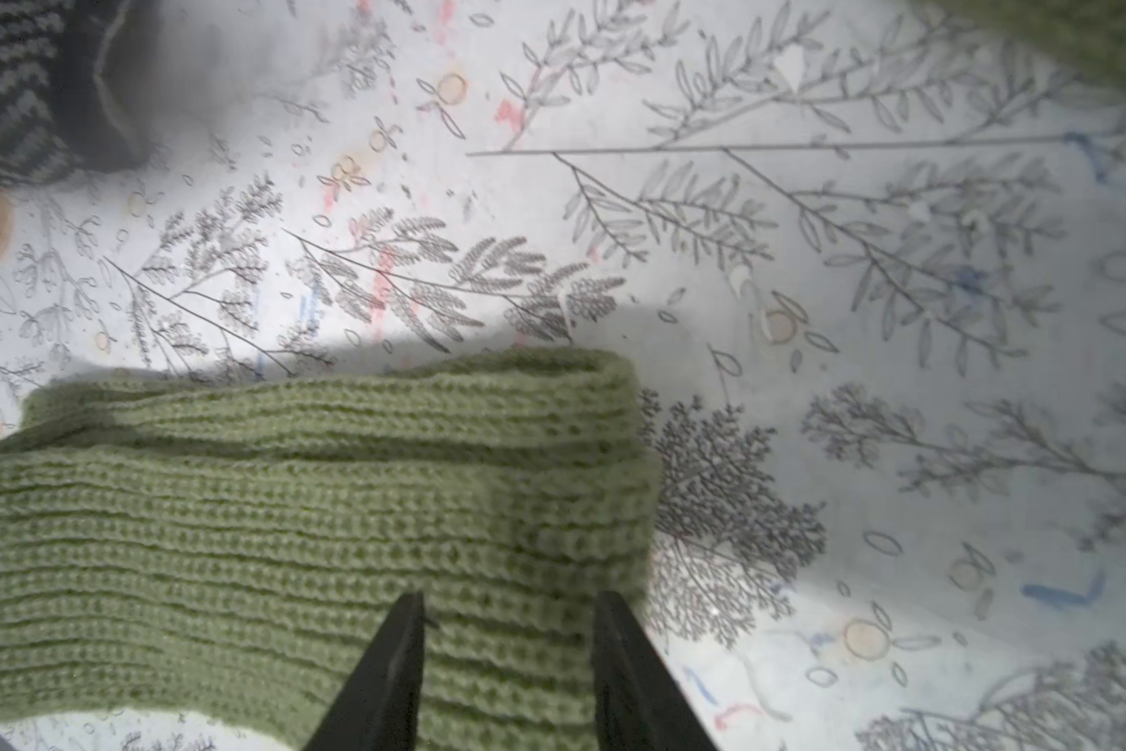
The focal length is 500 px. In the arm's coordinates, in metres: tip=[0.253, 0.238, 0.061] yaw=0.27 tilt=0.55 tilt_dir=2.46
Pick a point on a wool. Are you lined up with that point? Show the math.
Wool: at (180, 547)
Going straight down, the gripper lands at: (546, 560)
Error right in the picture ~ -0.125 m
Error up in the picture ~ -0.017 m (as if seen from straight overhead; perspective puts the point's pixel above the landing spot)
Picture right, in the arm's axes = (cos(yaw), sin(yaw)) = (cos(0.27), sin(0.27)) = (0.964, 0.267)
Picture up, in the arm's axes = (-sin(yaw), cos(yaw)) = (-0.267, 0.964)
Move = error right * picture right + error up * picture up = -0.125 * (0.964, 0.267) + (-0.017) * (-0.267, 0.964) = (-0.116, -0.050) m
Goal = tip + move = (0.253, 0.238) + (-0.116, -0.050) = (0.137, 0.188) m
Distance to move = sqrt((-0.116)**2 + (-0.050)**2) = 0.126 m
Lined up (within 0.02 m)? 0.126 >= 0.02, so no
